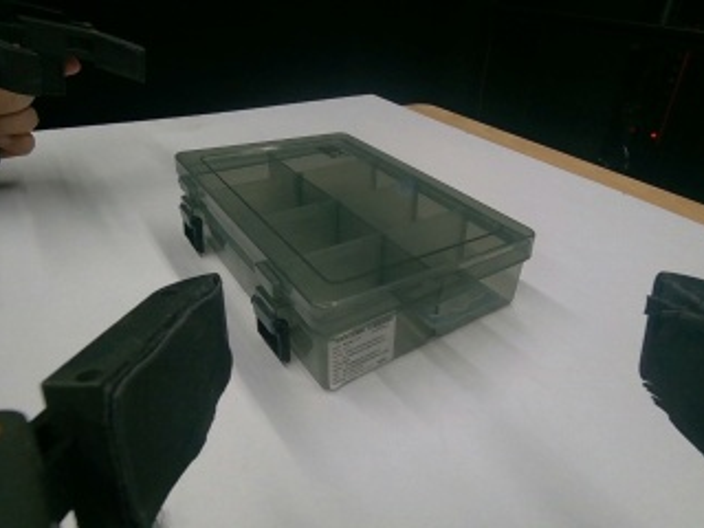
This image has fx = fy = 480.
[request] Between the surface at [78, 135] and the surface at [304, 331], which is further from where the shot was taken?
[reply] The surface at [78, 135]
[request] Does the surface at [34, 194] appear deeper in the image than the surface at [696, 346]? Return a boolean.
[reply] True
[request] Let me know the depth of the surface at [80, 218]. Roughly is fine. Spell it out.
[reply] Thirty-five centimetres
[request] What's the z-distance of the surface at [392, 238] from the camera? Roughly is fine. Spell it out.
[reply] Twenty-five centimetres
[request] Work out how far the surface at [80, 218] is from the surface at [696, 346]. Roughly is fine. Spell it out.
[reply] Thirty-seven centimetres
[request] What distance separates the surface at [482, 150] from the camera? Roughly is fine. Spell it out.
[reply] Fifty centimetres
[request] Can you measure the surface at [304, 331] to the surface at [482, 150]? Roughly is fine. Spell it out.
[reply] Thirty-seven centimetres
